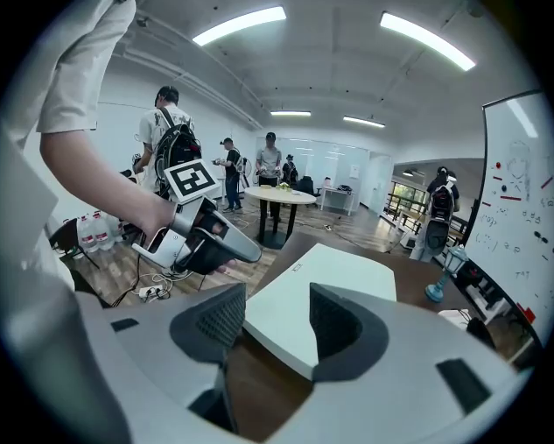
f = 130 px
[INFO] the spot at pixel (248,200) distance from viewpoint: 4.0 m
[INFO] the spot at pixel (388,153)–the spot at pixel (248,200) distance: 5.1 m
[INFO] depth diff the spot at pixel (374,113) - the spot at pixel (207,326): 2.9 m
[INFO] camera-to-spot at pixel (333,127) distance: 3.8 m
[INFO] estimated depth of the spot at pixel (361,209): 4.8 m
[INFO] the spot at pixel (388,153) depth value: 3.5 m
[INFO] 3D dist the spot at pixel (374,113) to the spot at pixel (207,326): 5.5 m
